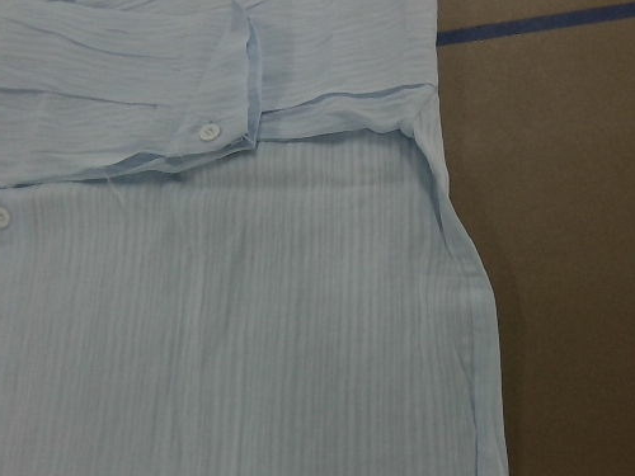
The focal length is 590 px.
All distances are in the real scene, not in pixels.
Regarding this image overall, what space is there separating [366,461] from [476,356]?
0.075 metres

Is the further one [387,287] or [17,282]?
[17,282]

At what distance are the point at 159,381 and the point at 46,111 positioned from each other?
189 mm

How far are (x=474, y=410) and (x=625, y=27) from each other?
9.34 inches

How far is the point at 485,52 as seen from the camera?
0.348 metres

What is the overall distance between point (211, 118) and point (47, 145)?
10.5cm

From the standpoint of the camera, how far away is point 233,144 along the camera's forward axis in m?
0.349

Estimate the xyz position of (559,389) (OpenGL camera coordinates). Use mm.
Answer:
(118, -74, -278)

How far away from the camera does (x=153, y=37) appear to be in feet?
1.287

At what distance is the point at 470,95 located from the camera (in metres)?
0.340

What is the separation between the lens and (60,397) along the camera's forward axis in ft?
1.061

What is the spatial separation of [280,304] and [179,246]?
0.069 metres

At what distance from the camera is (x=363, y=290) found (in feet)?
1.021

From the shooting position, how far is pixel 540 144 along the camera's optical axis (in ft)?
1.056

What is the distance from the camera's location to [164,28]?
1.290 feet

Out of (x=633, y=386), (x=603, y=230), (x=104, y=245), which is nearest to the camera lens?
(x=633, y=386)

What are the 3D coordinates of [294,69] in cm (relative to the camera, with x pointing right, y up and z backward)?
(-1.4, 10.3, -36.4)

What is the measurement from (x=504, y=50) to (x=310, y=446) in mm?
250

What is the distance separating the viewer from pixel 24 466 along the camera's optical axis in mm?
315

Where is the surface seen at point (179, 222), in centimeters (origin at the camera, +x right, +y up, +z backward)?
(-7.9, 0.9, -34.4)

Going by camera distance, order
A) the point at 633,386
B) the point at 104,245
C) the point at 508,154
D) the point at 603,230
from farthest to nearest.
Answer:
the point at 104,245 > the point at 508,154 > the point at 603,230 > the point at 633,386

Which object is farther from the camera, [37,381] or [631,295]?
[37,381]

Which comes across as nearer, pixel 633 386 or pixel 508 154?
pixel 633 386
